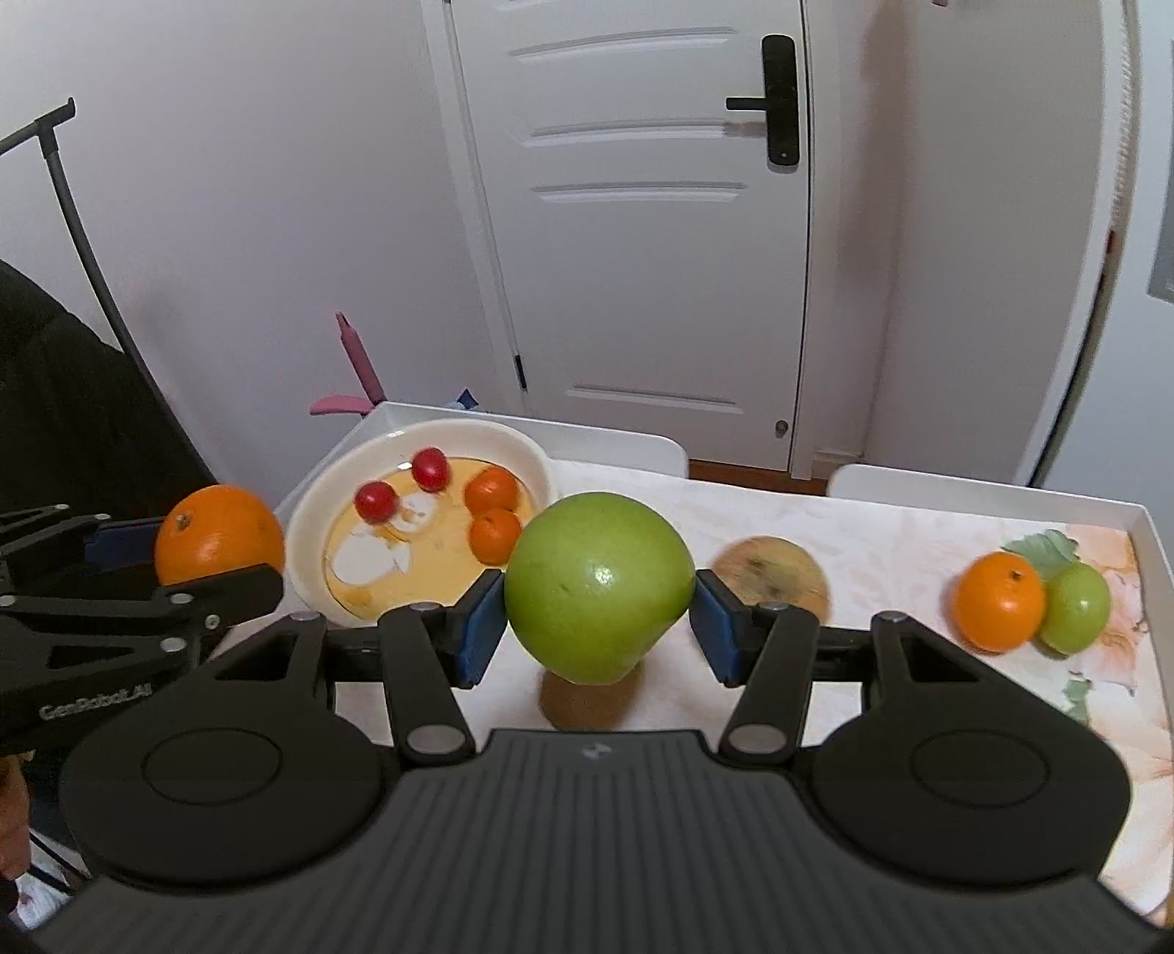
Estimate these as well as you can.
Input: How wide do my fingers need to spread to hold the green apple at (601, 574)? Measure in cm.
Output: About 4.0 centimetres
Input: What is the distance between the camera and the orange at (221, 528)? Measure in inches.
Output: About 6.1 inches
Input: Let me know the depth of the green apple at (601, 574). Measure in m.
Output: About 0.116 metres
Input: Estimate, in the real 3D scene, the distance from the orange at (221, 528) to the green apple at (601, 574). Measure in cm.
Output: About 13.5 centimetres
